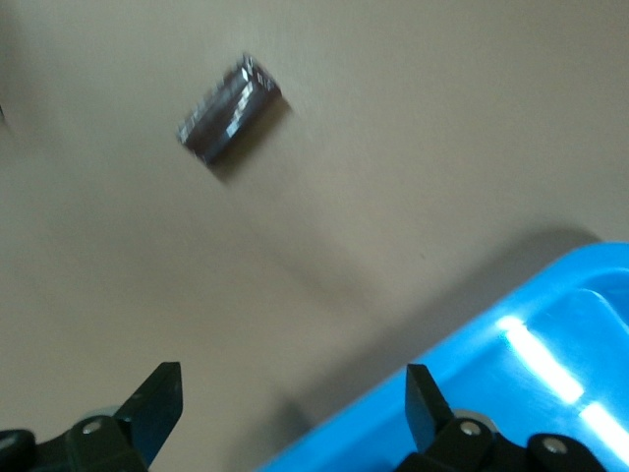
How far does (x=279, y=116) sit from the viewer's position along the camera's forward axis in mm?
231

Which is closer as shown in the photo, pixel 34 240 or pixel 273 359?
pixel 273 359

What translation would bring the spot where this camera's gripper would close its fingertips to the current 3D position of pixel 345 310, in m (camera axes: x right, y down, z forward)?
(0.027, -0.021, 0.060)

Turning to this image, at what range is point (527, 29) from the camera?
0.690 ft

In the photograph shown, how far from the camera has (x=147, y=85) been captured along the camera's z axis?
0.24 meters

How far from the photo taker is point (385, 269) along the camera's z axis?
0.724 ft

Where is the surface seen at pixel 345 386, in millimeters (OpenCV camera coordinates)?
(16, 86, 223)

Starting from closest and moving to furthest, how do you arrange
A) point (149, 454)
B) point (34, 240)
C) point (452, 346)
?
point (149, 454) < point (452, 346) < point (34, 240)

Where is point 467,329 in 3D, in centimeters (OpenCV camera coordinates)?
(7.2, 4.3, 18.2)

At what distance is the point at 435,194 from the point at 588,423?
0.481ft

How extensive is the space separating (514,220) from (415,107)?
3.34 inches

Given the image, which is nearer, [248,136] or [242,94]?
[242,94]

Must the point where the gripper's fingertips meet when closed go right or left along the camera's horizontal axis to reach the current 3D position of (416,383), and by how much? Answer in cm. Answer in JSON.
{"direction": "right", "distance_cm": 4.5}

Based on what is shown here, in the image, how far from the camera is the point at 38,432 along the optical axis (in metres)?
0.25

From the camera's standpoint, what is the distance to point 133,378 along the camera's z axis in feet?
0.80

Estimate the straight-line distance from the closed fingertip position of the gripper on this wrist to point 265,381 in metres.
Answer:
0.07

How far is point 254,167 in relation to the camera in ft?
0.77

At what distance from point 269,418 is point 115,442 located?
0.15 meters

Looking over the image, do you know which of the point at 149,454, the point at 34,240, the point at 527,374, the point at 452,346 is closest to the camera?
the point at 149,454

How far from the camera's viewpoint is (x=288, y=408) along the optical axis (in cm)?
22.8

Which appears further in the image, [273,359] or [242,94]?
[273,359]

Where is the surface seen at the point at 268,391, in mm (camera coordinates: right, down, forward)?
(-30, 92, 230)

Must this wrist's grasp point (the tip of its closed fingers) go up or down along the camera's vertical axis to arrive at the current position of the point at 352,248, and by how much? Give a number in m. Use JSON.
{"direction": "up", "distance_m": 0.058}

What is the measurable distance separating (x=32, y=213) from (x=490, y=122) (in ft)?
0.98

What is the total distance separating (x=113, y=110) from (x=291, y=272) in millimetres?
159

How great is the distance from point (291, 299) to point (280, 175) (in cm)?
7.5

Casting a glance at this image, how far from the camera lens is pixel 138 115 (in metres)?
0.25
